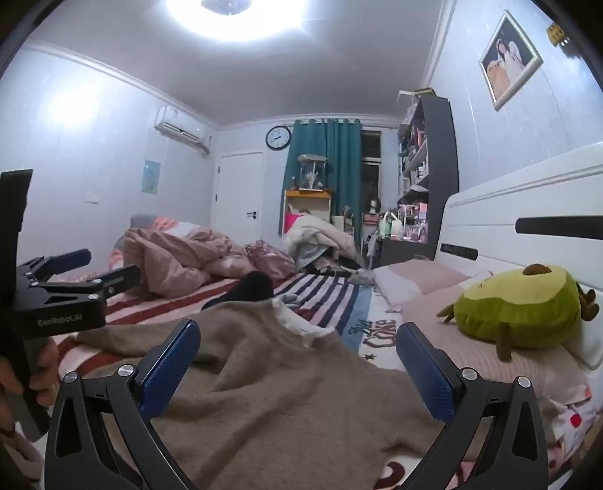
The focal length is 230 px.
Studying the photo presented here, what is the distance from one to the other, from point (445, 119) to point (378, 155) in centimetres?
175.1

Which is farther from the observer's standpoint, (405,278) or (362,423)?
(405,278)

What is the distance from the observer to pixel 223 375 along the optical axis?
373 millimetres

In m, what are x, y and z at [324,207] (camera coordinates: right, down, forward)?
(0.364, -0.648, 3.070)

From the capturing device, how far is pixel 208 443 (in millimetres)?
228

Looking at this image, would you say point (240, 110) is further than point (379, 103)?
Yes

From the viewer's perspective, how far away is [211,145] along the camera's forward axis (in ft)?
11.427

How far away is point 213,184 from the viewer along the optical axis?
12.161ft

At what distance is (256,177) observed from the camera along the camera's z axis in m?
3.485

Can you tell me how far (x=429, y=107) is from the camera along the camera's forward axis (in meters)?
1.331

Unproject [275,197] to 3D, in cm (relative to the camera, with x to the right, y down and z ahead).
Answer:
(-32.7, -88.1, 342.8)

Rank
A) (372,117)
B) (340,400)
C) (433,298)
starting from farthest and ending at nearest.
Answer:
(372,117) > (433,298) > (340,400)

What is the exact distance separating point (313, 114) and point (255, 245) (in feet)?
9.199

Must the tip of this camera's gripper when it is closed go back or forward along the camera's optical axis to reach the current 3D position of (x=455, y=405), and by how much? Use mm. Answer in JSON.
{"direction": "back", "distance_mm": 75}

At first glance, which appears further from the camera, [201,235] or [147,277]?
[201,235]

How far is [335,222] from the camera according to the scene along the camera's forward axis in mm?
3017

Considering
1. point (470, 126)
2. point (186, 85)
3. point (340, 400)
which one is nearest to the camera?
point (340, 400)

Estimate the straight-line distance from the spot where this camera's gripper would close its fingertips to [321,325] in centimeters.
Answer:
65.9

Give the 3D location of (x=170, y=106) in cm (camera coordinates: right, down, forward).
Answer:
(-177.7, -209.6, 238.8)

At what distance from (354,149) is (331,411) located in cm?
323.4

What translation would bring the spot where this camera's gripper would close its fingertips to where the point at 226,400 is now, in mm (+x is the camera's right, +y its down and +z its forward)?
(-111, 189, 168)

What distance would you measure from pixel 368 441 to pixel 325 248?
186.6 centimetres

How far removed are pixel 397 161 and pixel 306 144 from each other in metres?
1.346

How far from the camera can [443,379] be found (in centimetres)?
6.5

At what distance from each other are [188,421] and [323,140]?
3438 millimetres

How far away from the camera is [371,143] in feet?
9.897

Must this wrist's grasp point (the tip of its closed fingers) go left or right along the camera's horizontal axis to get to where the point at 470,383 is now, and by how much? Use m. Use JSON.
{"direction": "right", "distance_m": 0.061}
